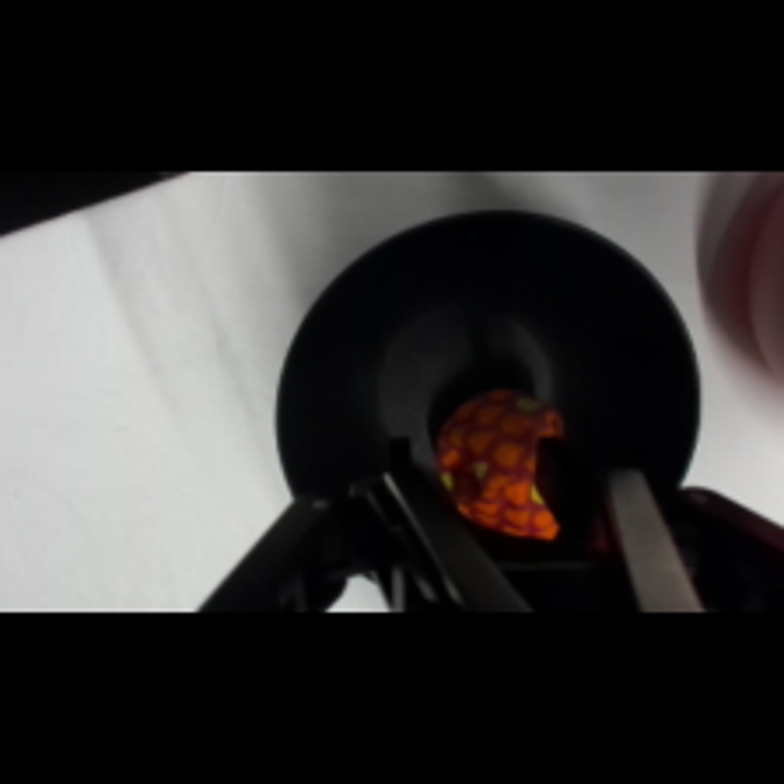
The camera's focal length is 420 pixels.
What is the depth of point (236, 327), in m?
0.229
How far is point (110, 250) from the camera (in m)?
0.221
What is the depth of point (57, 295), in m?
0.227
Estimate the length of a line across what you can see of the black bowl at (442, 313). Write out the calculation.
Actual span ≈ 16.0 cm
Edge pixels: (287, 357), (689, 349)
Apparent span = √((689 − 287)² + (357 − 349)²) = 402 px
